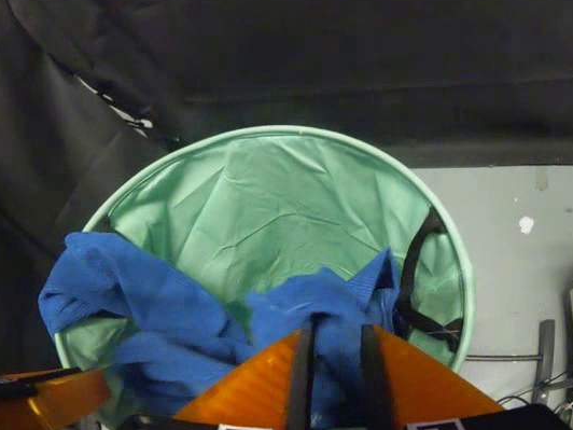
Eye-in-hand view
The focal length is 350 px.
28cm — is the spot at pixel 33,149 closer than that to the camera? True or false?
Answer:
false
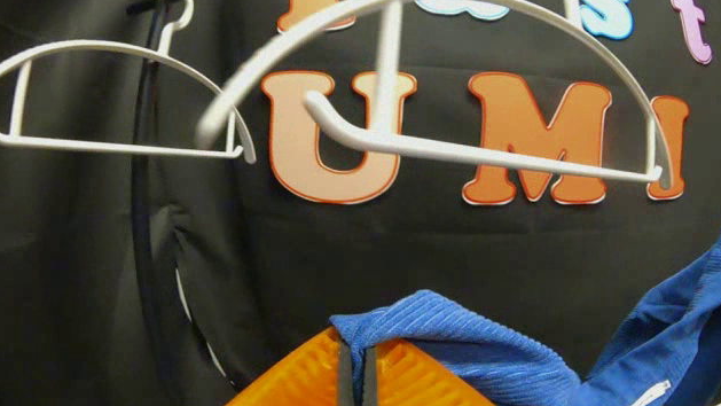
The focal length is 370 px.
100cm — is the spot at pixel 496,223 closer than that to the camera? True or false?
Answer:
true
